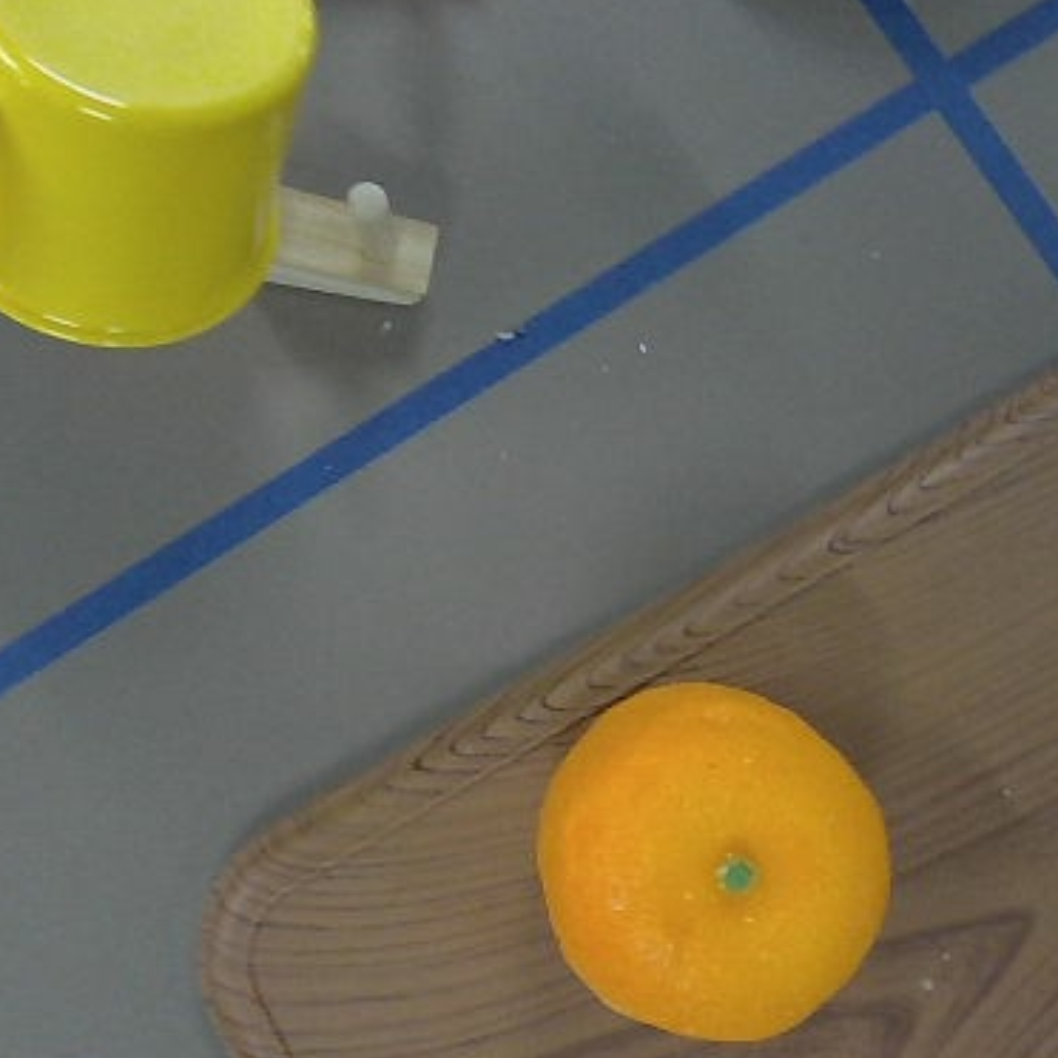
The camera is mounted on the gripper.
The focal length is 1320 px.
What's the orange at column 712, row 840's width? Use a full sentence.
The real-world width of the orange at column 712, row 840 is close to 7cm.
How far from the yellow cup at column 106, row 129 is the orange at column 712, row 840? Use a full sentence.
The 3D distance between the orange at column 712, row 840 and the yellow cup at column 106, row 129 comes to 17cm.
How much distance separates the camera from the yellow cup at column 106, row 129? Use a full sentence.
The yellow cup at column 106, row 129 sits 22cm from the camera.
